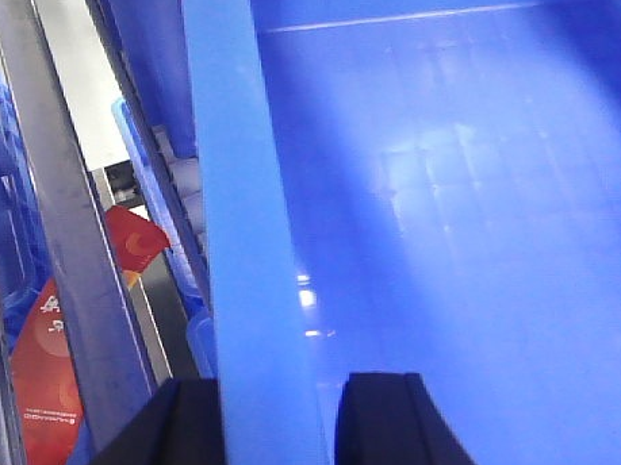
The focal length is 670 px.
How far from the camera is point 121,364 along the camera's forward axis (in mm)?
356

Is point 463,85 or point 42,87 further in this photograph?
point 42,87

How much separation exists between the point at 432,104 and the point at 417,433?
0.889 feet

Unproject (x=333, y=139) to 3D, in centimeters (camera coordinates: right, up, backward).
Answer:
(1.1, 4.6, -33.2)

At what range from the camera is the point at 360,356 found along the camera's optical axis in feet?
0.91

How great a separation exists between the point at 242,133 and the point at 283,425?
2.64 inches

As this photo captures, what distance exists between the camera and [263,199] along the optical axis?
0.13 metres

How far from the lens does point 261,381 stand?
10.3cm

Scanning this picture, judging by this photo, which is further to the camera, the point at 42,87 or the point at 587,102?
the point at 42,87

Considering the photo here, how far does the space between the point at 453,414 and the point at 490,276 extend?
0.07 m

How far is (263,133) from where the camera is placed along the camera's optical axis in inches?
5.60

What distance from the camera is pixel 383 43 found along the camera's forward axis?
1.185 ft

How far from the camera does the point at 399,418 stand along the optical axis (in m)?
0.10

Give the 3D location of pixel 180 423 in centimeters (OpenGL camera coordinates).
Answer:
(-1.9, -2.8, -9.8)

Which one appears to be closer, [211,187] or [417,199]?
[211,187]

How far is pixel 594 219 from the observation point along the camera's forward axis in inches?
12.55

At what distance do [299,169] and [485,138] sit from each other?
9.4cm

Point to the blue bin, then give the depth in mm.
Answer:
[471, 200], 319 mm
